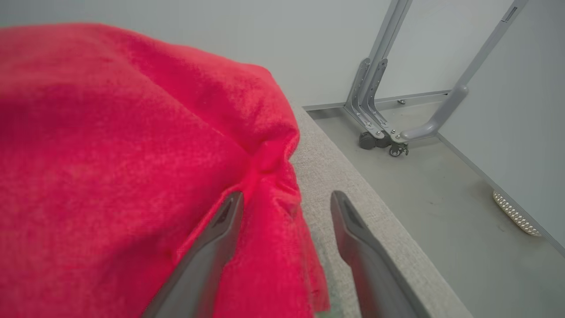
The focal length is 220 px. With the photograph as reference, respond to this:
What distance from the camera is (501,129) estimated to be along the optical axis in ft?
2.16

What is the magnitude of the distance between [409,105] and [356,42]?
0.60 meters

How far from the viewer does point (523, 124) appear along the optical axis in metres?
0.60

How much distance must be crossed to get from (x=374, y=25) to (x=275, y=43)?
1.063 feet

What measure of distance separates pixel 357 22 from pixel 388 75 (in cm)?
28.6

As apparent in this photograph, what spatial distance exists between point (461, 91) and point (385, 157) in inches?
13.14

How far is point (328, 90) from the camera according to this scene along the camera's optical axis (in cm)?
77.0

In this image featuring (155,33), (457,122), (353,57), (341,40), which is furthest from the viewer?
(457,122)

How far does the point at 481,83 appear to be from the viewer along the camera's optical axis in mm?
673

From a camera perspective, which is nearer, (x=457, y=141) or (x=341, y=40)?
(x=341, y=40)

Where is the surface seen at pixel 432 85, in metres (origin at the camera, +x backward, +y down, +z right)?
(-1.023, -0.431, 0.726)

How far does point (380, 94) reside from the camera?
2.955 feet

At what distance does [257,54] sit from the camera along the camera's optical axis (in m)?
0.58

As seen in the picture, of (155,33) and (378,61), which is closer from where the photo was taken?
(155,33)

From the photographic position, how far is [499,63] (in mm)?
614

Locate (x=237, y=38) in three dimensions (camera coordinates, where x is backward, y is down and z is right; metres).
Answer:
(-0.534, -0.338, -0.108)

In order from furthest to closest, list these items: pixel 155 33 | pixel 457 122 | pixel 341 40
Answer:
pixel 457 122, pixel 341 40, pixel 155 33

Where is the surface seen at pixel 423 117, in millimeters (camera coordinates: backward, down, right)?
(-1057, -284, 699)

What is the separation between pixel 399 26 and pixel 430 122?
379mm

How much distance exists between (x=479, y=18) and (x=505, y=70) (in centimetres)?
36.0

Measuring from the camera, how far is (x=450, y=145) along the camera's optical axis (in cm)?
81.6

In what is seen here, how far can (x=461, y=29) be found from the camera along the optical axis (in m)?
0.80

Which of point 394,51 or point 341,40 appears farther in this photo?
point 394,51
